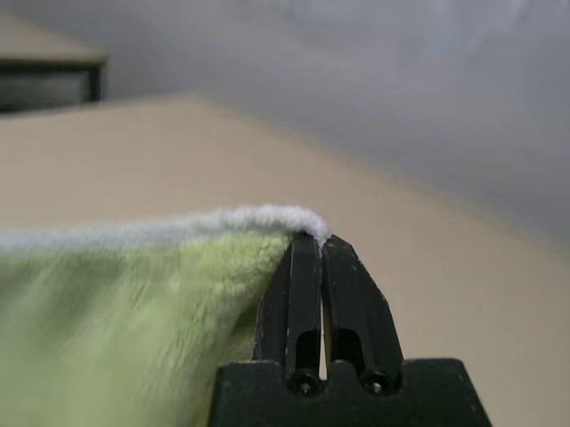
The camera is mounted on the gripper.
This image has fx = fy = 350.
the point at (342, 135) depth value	129.1 centimeters
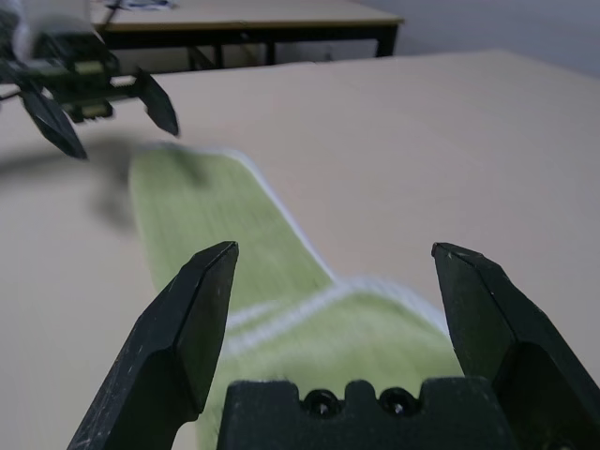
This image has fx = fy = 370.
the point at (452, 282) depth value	10.9 centimeters
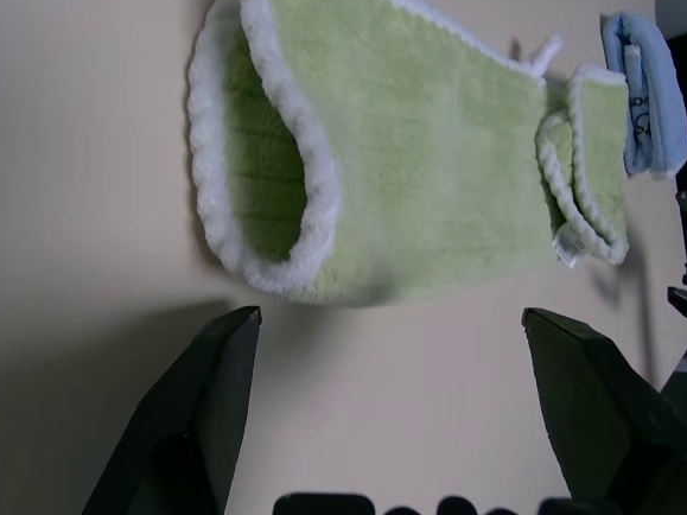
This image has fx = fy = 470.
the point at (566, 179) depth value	26.9 centimeters
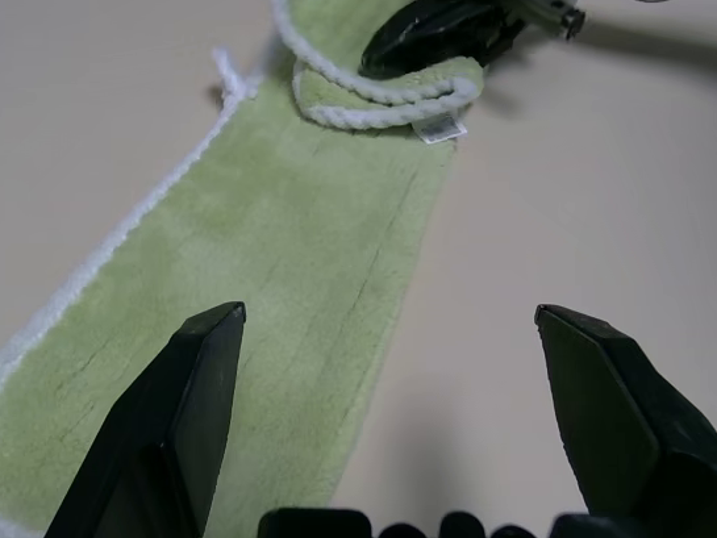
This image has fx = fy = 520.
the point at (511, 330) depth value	22.4 centimeters
